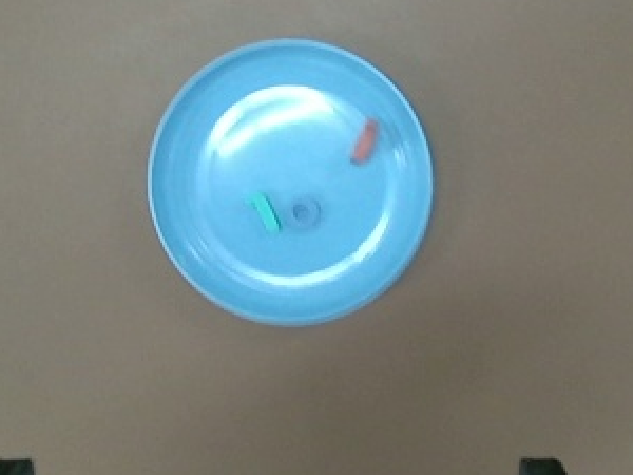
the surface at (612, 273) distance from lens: 0.597 m.
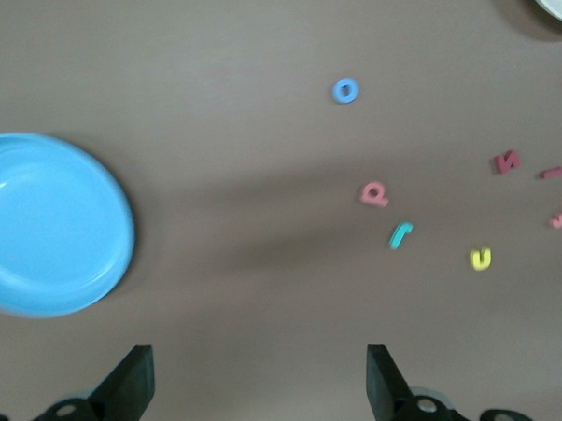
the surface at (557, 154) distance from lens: 0.433 m.
